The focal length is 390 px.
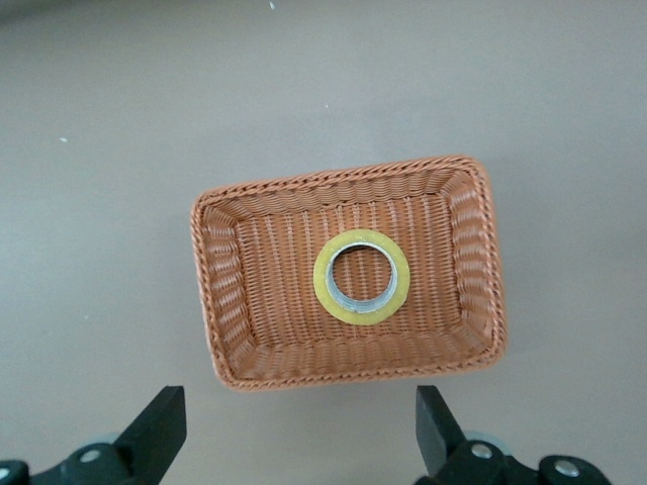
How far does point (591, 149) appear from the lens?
1.564ft

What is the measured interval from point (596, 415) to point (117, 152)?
2.348ft

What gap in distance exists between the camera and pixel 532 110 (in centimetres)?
47.9

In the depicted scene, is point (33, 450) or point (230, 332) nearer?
point (230, 332)

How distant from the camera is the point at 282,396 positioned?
1.730 ft

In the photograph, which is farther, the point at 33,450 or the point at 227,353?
the point at 33,450

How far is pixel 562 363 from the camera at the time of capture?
19.49 inches

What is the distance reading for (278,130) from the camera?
19.93 inches

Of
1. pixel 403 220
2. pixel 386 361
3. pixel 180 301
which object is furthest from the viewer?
pixel 180 301

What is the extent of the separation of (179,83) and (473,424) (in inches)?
23.30

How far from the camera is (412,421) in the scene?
1.688 feet

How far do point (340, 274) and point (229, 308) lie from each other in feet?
0.476

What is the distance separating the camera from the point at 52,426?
558mm

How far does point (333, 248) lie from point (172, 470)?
1.300ft

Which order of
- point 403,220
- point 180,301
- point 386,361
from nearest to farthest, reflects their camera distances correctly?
point 386,361, point 403,220, point 180,301

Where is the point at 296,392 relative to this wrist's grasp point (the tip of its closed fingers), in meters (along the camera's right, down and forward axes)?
(-0.030, 0.134, 0.361)

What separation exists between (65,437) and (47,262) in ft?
0.828

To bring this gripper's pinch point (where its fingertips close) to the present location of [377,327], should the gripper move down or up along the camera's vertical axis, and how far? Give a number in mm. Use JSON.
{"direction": "down", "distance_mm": 42}

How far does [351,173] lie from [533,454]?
0.432 metres

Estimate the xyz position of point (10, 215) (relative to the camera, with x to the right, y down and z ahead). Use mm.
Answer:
(-442, -44, 543)

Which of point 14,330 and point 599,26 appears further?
point 14,330

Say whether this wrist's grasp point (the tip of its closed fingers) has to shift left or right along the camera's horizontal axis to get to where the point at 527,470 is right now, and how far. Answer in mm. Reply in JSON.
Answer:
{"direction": "right", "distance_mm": 64}

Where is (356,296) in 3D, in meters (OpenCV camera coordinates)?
(0.038, 0.064, 0.507)

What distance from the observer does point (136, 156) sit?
1.717ft

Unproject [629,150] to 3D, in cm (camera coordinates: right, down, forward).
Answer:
(36.9, -11.8, 47.3)

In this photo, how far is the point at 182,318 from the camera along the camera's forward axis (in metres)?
0.532

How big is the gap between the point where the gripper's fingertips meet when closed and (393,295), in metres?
0.295
